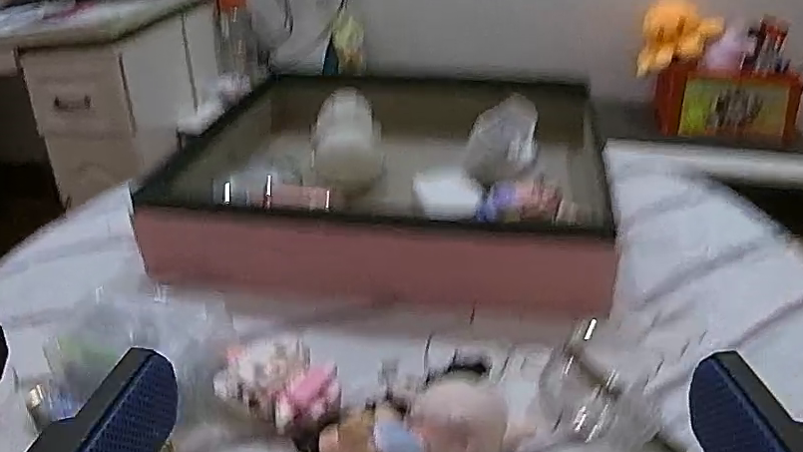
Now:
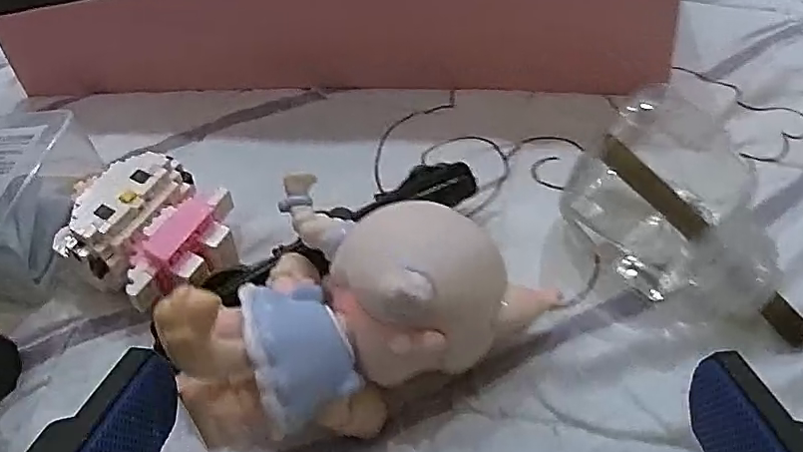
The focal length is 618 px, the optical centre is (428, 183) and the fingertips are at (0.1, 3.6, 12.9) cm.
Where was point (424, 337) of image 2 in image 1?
[467, 446]
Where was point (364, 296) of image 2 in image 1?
[434, 424]
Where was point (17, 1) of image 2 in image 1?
[158, 215]
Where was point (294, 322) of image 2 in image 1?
[399, 435]
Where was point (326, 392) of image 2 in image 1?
out of view
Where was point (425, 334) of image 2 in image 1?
[467, 444]
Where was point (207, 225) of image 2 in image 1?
[327, 384]
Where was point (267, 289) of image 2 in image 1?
[380, 419]
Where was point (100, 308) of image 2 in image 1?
[243, 429]
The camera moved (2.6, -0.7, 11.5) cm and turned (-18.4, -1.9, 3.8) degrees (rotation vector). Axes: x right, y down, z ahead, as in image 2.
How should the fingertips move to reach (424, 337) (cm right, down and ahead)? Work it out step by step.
In image 1: (467, 446)
Lens distortion: too large to triangulate
Estimated depth ~ 11.6 cm
Right of the camera = (x - centre x) * depth / focal length = (424 - 428) * 11.6 / 618 = -0.1 cm
Down from the camera = (y - centre y) * depth / focal length = (337 - 183) * 11.6 / 618 = 2.9 cm
Offset = (right, down, depth) - fingertips = (-0.1, 2.9, 11.6) - (0.1, 3.6, 12.9) = (-0.2, -0.7, -1.3) cm
Between the fingers? maybe
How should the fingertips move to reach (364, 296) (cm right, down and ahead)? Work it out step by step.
In image 1: (434, 424)
Lens distortion: small
Corrected for the turn = (434, 424) rotated by (18.4, 1.9, -3.8) degrees = (462, 213)
Parallax in x = 462 - 364 = 98 px
Pixels from centre = 462 - 428 = 34 px
Depth = (focal length * move right - pixels from centre * move ahead) / parallax = (618 * 2.6 - 34 * 11.5) / 98 = (1606.8 - 391) / 98 = 1215.8 / 98 = 12.4 cm
Right of the camera = (x - centre x) * depth / focal length = (364 - 428) * 12.4 / 618 = -1.3 cm
Down from the camera = (y - centre y) * depth / focal length = (296 - 183) * 12.4 / 618 = 2.3 cm
Offset = (right, down, depth) - fingertips = (-1.3, 2.3, 12.4) - (0.1, 3.6, 12.9) = (-1.4, -1.3, -0.5) cm
Between the fingers? maybe
